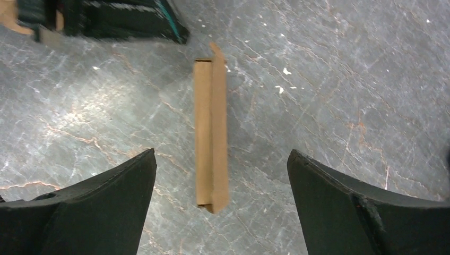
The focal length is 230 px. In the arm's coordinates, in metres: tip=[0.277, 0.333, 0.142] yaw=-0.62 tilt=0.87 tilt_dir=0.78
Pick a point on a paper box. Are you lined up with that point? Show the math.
Paper box: pixel (210, 69)
Going straight down, the gripper lands at: (212, 146)
Offset right in the image ~ -0.001 m
Offset up in the image ~ 0.065 m
Image right, in the arm's axes = (cos(yaw), sin(yaw)) = (cos(-0.62), sin(-0.62)) = (0.814, -0.581)
Image up, in the arm's axes = (-sin(yaw), cos(yaw)) = (0.581, 0.814)
Move = offset right * image right + offset up * image up = -0.001 * (0.814, -0.581) + 0.065 * (0.581, 0.814) = (0.037, 0.053) m
Goal = tip + move = (0.277, 0.333) + (0.037, 0.053) = (0.314, 0.386) m
Length of the move = sqrt(0.037**2 + 0.053**2) = 0.065 m
Lined up (within 0.02 m)? 0.065 >= 0.02, so no
